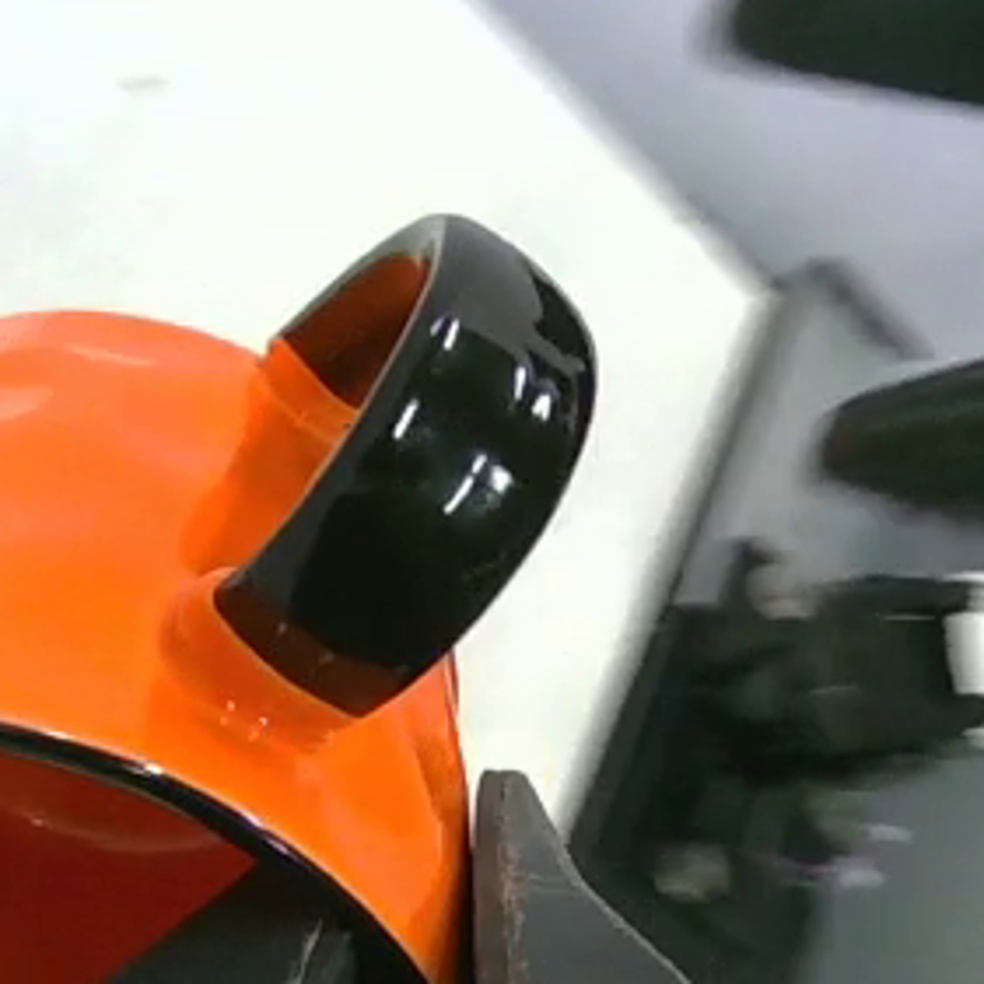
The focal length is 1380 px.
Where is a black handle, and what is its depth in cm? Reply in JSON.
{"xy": [460, 355], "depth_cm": 9.1}
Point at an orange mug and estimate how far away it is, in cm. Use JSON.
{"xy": [71, 635], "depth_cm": 9.7}
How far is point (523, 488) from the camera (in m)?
0.093
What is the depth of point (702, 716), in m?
0.649
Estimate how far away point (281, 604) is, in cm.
9.6
